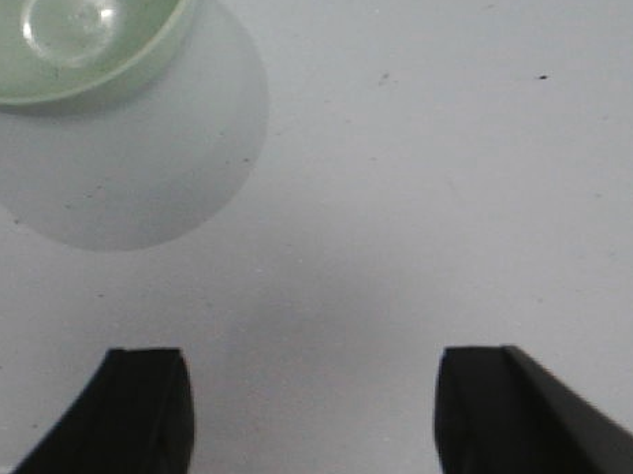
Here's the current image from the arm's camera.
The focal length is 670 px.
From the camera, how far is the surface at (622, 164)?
approx. 0.301 meters

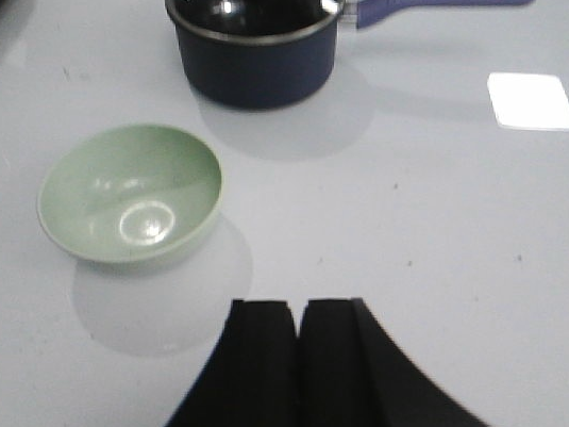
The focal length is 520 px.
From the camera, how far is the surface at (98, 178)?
approx. 0.464 meters

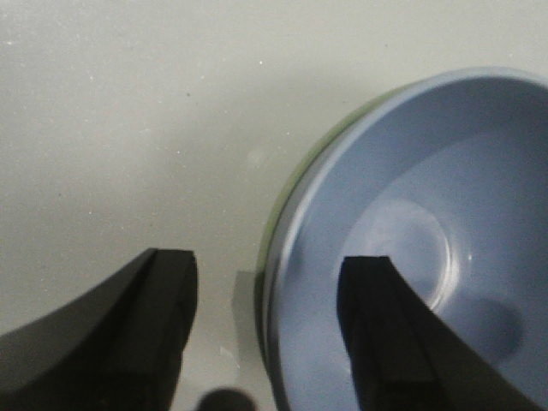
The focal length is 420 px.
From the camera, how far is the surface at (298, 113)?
approx. 0.178 meters

